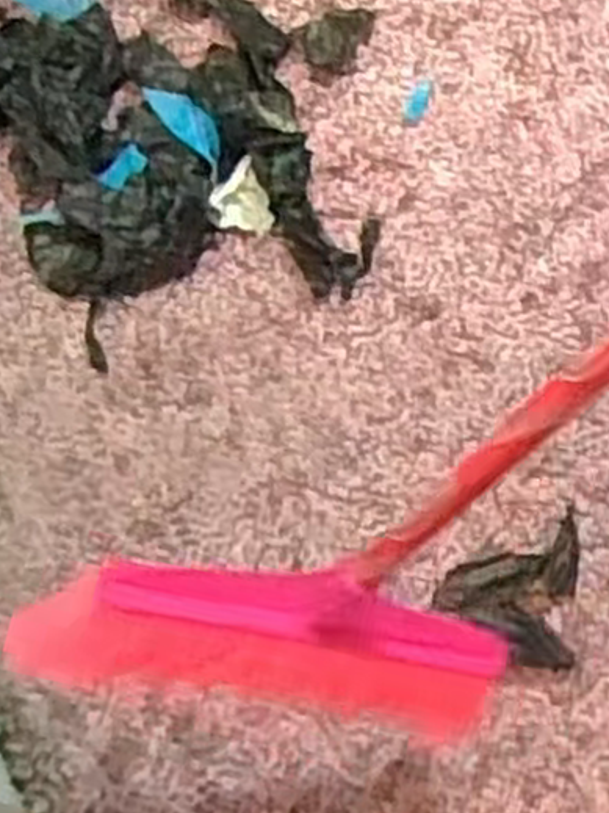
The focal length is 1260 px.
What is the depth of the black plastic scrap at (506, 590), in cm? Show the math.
Endpoints: (568, 506), (568, 671)
Real size ≈ 14.0 cm
Apparent size = 671 - 506 = 165 px
Distance = focal length × real size / apparent size = 1260 × 14.0 / 165 = 106.9 cm
